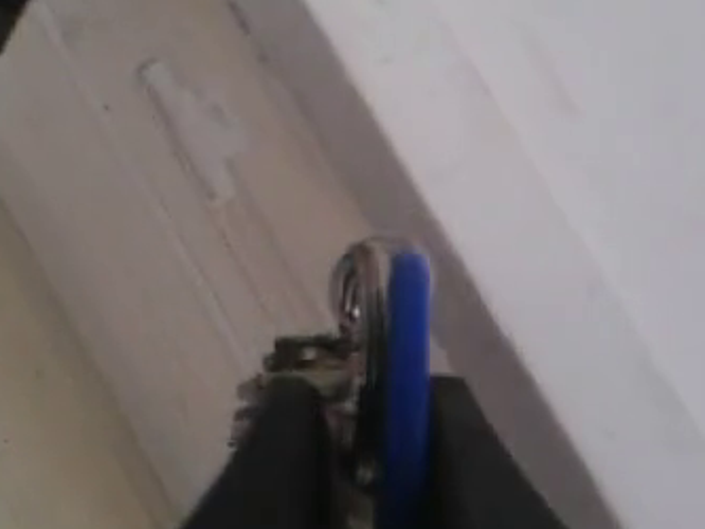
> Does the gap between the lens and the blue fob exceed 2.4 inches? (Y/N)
Y.
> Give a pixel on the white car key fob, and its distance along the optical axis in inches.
This photo doesn't show any white car key fob.
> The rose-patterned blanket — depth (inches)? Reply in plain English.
I can't answer that: there isn't a rose-patterned blanket in the photo.
